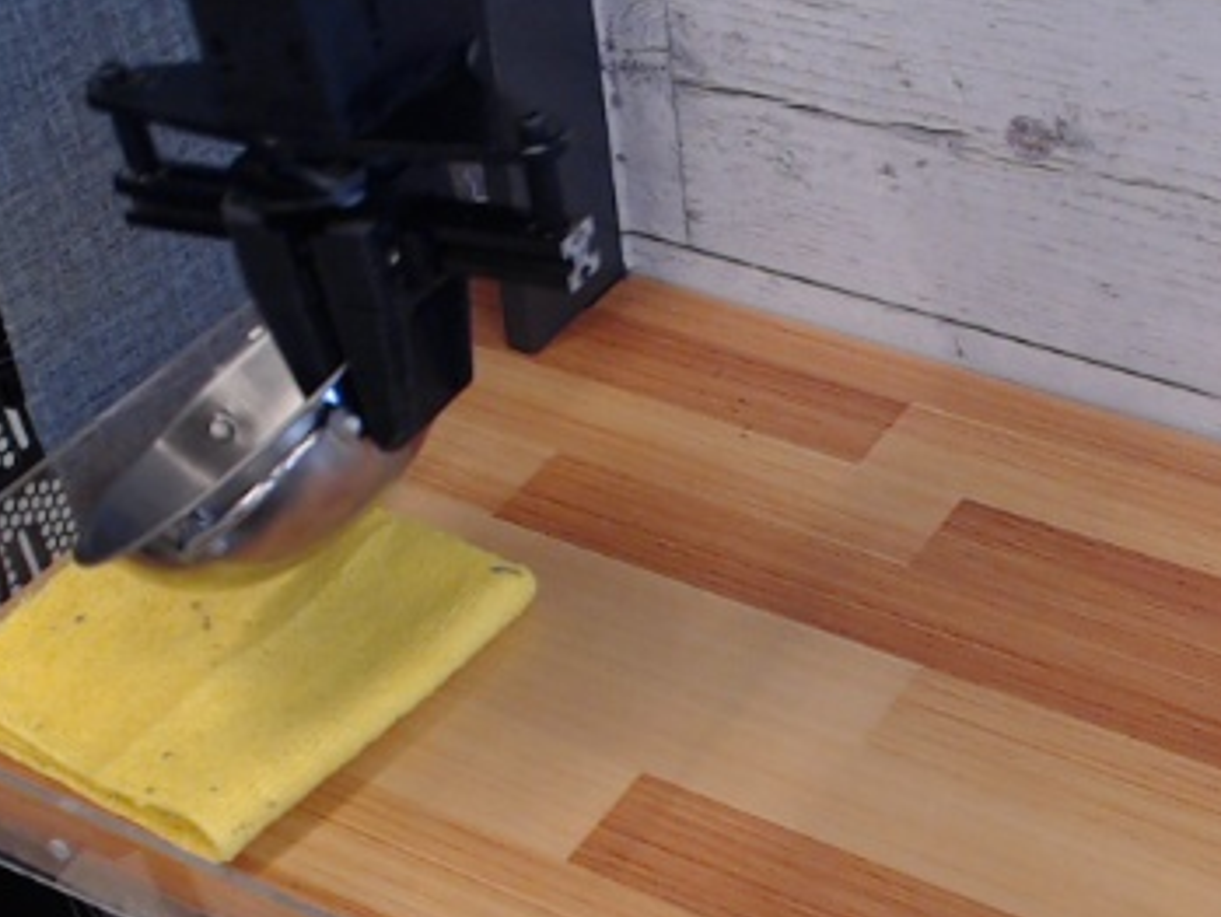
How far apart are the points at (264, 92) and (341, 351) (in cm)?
5.9
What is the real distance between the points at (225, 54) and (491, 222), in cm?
5.3
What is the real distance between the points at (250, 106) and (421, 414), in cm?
6.6
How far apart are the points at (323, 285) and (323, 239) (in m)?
0.01
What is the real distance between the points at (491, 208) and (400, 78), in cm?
2.8
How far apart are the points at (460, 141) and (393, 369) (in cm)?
5.1
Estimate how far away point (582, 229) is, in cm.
38.9
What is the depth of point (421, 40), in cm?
39.1
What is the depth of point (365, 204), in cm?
39.1
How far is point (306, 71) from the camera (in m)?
0.37
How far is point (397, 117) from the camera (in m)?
0.39
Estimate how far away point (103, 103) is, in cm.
40.1
